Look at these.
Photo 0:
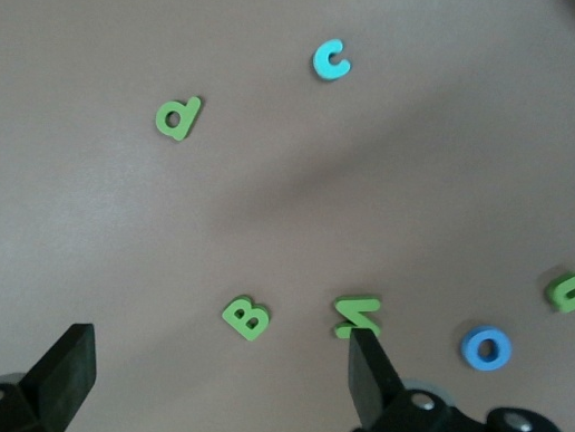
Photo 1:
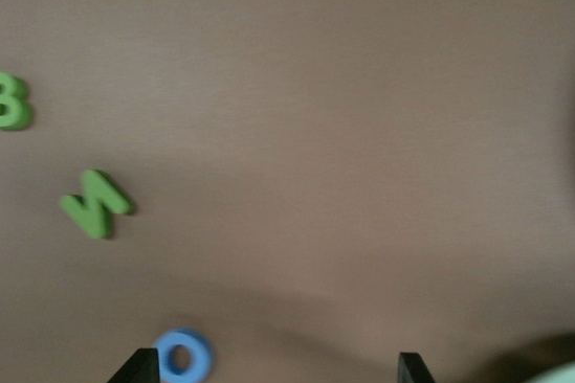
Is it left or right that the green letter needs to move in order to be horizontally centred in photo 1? right
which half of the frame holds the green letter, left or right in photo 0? left
